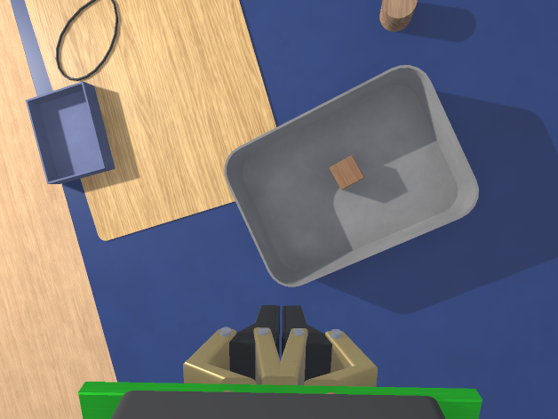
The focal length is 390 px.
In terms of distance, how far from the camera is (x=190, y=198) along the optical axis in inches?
19.14

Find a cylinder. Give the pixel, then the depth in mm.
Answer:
[398,6], 399 mm

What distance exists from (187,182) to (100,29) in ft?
0.72

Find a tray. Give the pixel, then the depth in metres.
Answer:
(70, 133), 0.506 metres

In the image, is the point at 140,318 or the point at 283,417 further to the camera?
the point at 140,318

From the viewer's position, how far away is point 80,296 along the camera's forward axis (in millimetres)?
1224

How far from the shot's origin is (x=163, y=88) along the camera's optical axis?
48.4cm

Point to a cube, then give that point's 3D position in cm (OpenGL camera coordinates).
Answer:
[346, 173], at (7.3, 3.9, -42.1)

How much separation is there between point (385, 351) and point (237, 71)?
0.37 meters

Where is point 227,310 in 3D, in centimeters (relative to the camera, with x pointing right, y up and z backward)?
(-6.4, -12.6, -48.8)

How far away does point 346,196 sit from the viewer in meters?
0.45

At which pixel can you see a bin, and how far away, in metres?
(373,209), 0.445 metres

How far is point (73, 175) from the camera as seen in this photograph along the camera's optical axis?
0.49 meters

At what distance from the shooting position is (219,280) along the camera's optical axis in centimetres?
48.8

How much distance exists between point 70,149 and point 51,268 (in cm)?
89.6

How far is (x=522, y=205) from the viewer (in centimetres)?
42.2

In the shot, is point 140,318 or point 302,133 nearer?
point 302,133

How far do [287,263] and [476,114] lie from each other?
0.27 m

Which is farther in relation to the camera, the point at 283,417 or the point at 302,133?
the point at 302,133

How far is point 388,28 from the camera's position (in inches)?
16.99

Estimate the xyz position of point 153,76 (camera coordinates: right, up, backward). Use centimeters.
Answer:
(-15.4, 16.3, -48.5)
